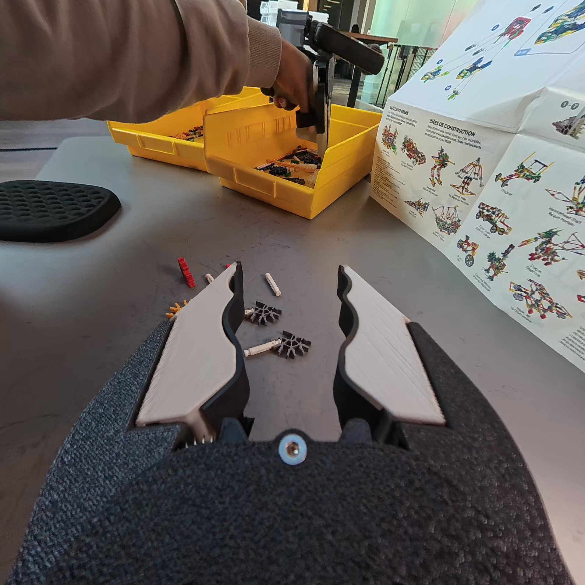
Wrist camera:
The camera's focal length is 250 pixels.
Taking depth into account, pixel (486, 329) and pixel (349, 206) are 27.0 centimetres apart.
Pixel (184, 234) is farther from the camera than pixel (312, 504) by 28.4 centimetres.
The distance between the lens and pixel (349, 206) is 42.0 centimetres.
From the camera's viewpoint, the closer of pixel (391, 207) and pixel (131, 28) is pixel (131, 28).
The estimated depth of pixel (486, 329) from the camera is 25.1 centimetres.
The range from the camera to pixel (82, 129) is 253.2 centimetres.
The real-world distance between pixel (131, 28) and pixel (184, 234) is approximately 20.9 centimetres.
